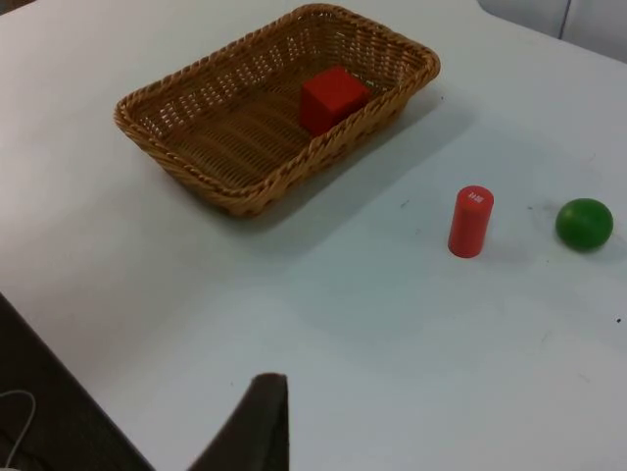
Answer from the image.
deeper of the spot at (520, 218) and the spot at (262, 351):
the spot at (520, 218)
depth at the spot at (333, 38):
0.693 m
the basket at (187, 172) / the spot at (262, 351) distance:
0.167 m
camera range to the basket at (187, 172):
0.510 m
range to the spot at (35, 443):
1.229 m
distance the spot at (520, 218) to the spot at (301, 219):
0.201 m
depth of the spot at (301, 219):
0.557 m
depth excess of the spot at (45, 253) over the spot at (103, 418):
0.106 m
